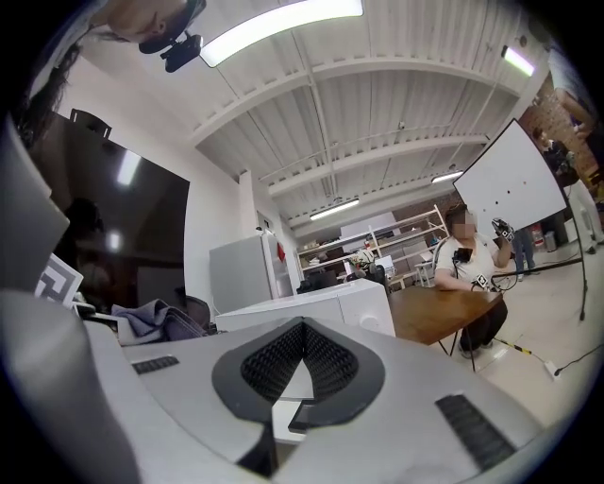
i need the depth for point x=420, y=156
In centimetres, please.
The estimated depth of point x=420, y=156 from the camera is 243.8 centimetres.

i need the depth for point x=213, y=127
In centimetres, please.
The estimated depth of point x=213, y=127 from the camera is 110.1 centimetres.

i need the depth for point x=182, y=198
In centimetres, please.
The estimated depth of point x=182, y=198 from the camera is 58.9 centimetres.

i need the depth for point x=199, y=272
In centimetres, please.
The estimated depth of point x=199, y=272 from the camera is 100.4 centimetres.

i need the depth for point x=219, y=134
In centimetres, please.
The estimated depth of point x=219, y=134 from the camera is 137.0 centimetres.

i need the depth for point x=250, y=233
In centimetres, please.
The estimated depth of point x=250, y=233 from the camera is 176.4 centimetres.

